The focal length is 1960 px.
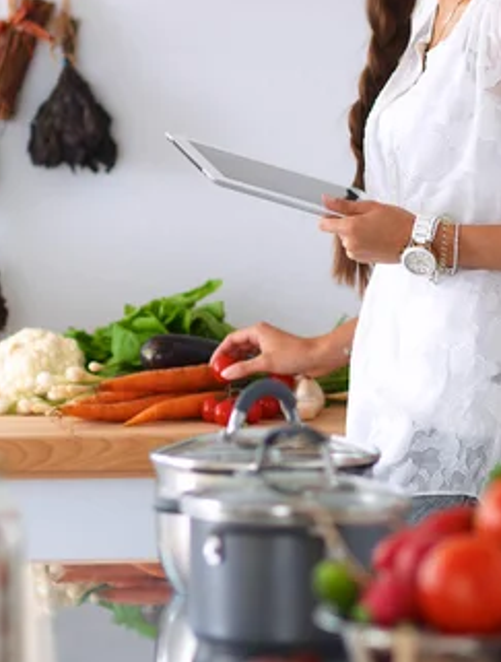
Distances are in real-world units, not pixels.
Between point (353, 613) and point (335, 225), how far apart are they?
1.04 metres

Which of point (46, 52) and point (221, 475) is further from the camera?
point (46, 52)

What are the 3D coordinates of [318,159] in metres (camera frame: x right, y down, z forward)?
(0.12, -0.30, 3.48)

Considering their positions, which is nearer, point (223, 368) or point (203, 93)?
point (223, 368)

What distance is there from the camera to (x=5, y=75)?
3.35 metres

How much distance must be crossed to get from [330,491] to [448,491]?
0.87 meters

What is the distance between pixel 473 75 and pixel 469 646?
46.6 inches

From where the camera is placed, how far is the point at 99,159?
134 inches

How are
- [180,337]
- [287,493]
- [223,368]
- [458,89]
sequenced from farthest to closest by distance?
[180,337]
[223,368]
[458,89]
[287,493]

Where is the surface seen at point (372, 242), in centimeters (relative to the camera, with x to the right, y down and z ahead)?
(13, -10, 215)

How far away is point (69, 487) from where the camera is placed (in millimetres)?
2913

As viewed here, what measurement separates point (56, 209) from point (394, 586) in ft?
7.85

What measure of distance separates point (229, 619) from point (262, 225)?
216 centimetres

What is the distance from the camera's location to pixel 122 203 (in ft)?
11.3

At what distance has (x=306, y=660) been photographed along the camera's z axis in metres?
1.20

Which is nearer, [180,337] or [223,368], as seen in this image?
[223,368]

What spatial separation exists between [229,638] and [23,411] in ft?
5.61

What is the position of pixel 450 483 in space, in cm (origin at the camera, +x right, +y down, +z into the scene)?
(23, 17, 222)

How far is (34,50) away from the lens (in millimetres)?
3388

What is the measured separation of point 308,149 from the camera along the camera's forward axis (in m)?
3.48

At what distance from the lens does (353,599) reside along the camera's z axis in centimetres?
115

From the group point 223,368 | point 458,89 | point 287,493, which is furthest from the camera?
point 223,368

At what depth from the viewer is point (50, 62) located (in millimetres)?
3418
